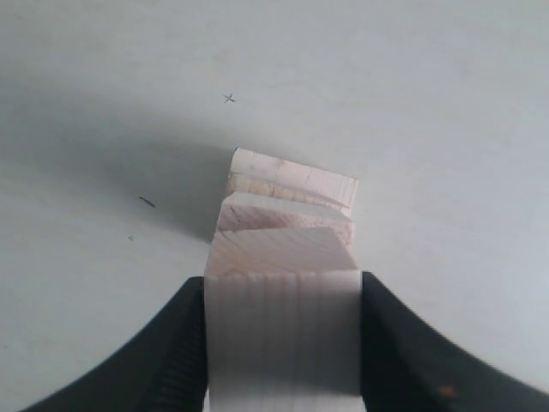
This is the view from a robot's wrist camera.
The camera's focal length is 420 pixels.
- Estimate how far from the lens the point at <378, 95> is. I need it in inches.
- Its depth is about 13.2 in.
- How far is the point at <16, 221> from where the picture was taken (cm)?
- The camera is 34.5 cm from the point at <16, 221>.
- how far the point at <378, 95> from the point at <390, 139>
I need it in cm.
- Best guess: 3.6 cm.
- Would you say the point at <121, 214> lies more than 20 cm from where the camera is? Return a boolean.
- True
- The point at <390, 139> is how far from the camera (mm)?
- Approximately 336 mm.
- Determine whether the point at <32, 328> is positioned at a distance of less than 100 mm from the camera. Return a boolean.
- False
